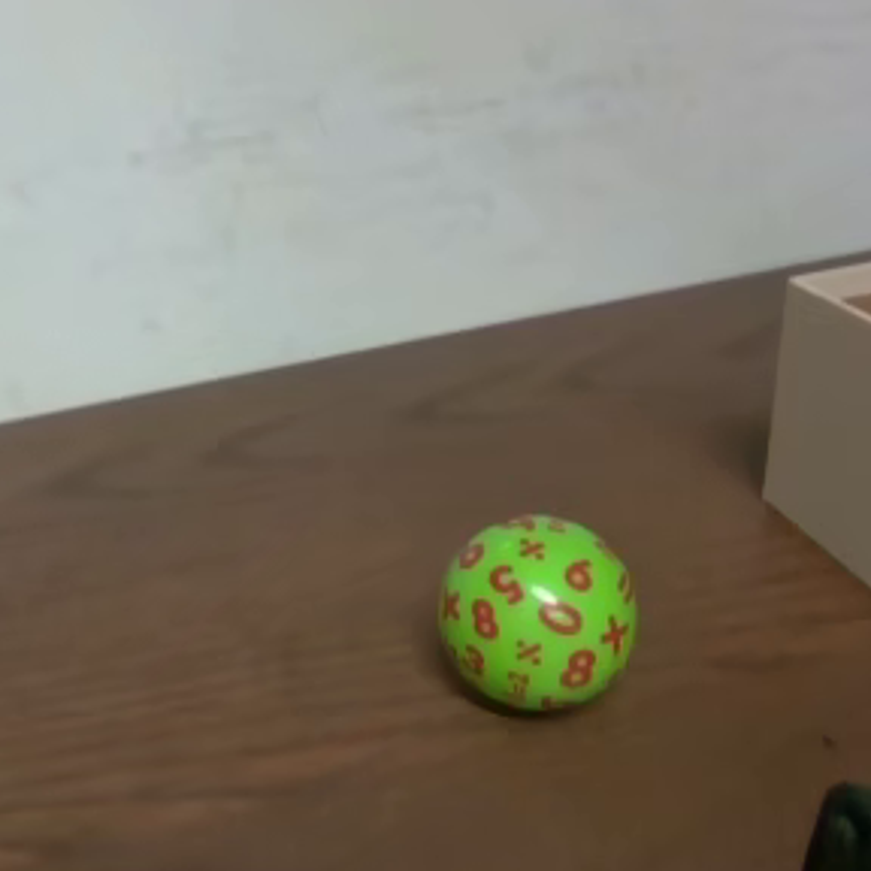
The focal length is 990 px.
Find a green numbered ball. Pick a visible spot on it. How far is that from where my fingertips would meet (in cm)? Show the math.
Where the fingertips would meet: pixel (311, 836), depth ≈ 9.5 cm
Green numbered ball: pixel (539, 597), depth ≈ 30.9 cm
Forward = object depth - fingertip depth = 30.9 - 9.5 = 21.4 cm
Right of the fingertips ≈ 6.9 cm
Down from the fingertips ≈ 0.0 cm
Straight-line distance = √(forward² + right² + down²) = √(21.4² + 6.9² + 0.0²) = 22.5 cm
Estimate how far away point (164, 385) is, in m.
0.615
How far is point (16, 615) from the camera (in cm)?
43.1
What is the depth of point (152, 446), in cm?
55.6
